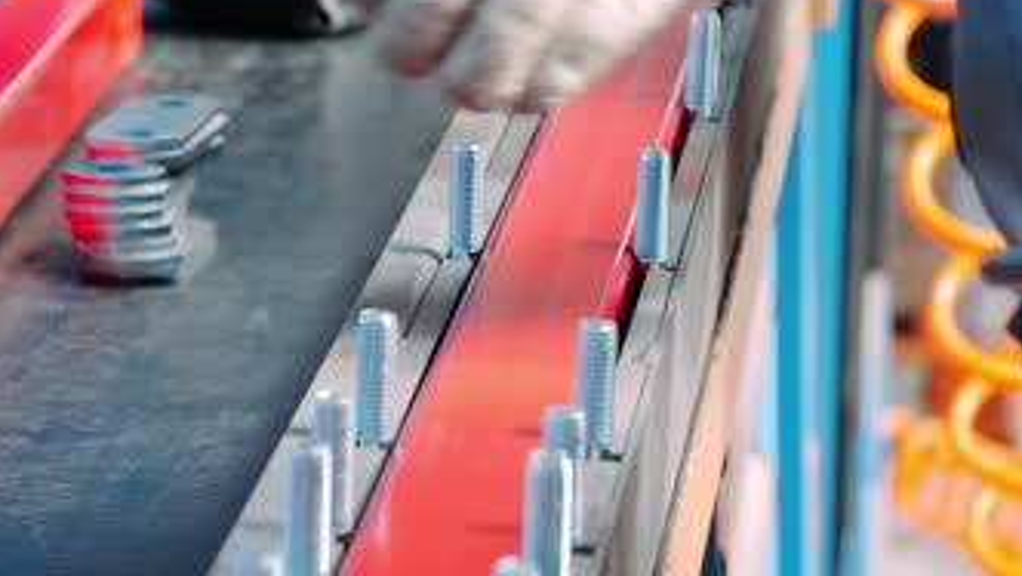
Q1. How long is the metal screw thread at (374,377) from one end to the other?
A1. Roughly 0.05 meters

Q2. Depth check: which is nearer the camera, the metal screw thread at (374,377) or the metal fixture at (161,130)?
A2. The metal screw thread

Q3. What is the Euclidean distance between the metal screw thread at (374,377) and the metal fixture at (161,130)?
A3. Roughly 0.30 meters

